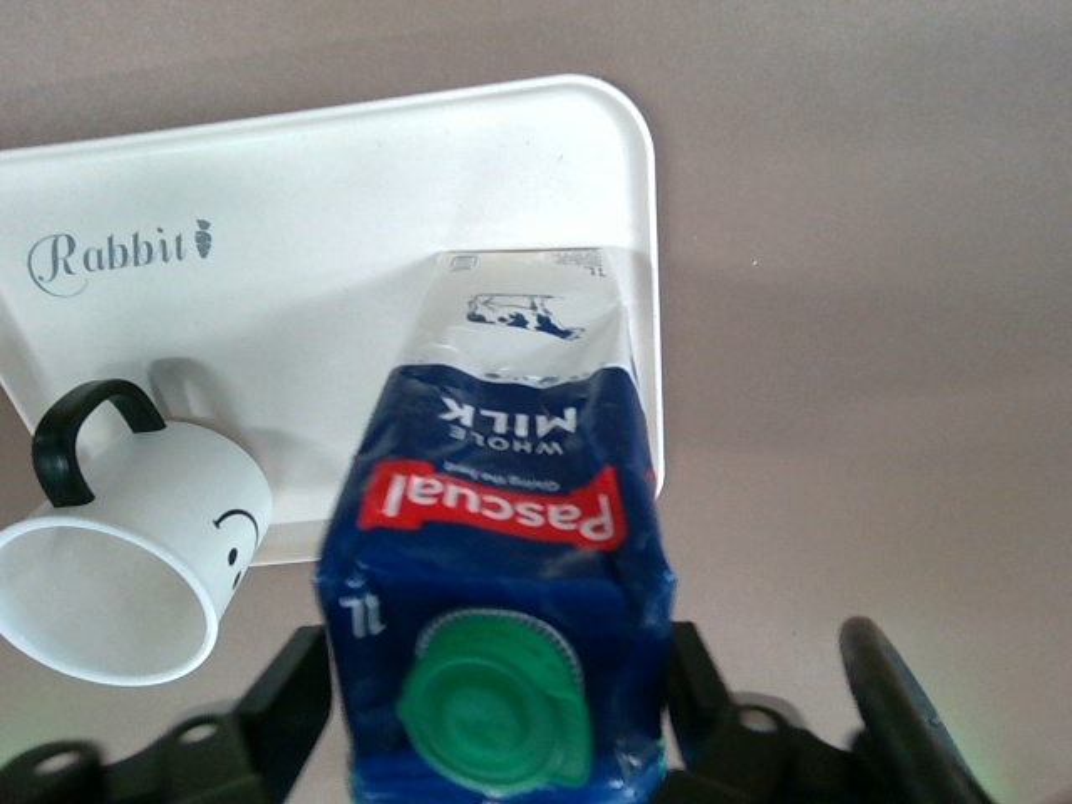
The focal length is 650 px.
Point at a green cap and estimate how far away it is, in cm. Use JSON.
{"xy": [493, 712], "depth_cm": 11.9}
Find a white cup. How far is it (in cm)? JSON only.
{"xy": [121, 573], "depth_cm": 30.4}
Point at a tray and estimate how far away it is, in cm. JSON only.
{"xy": [228, 267], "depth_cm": 28.5}
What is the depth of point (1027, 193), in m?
0.278
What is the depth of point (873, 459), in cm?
34.4
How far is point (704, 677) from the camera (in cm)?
12.4
